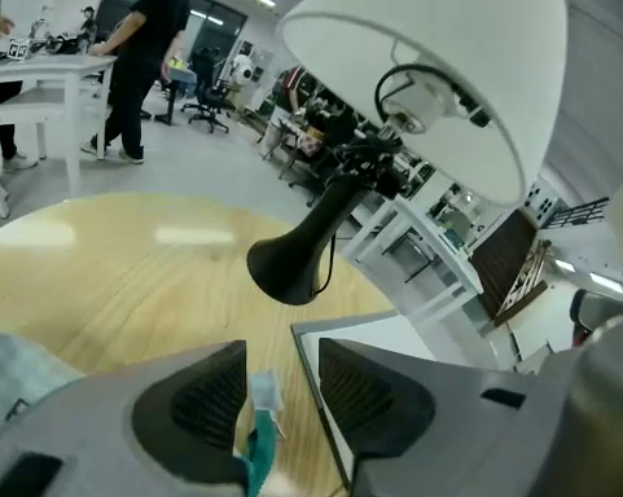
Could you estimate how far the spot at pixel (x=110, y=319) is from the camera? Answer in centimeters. Maybe 9.6 cm.
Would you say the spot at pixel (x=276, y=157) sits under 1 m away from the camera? no
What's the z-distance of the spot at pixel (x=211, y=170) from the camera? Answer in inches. Approximately 68.2 in.
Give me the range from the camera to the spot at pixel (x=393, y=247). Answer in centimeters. Roughly 274.1 cm.
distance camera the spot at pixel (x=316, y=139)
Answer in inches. Estimated at 84.6 in.
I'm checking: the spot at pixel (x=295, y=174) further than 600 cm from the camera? no
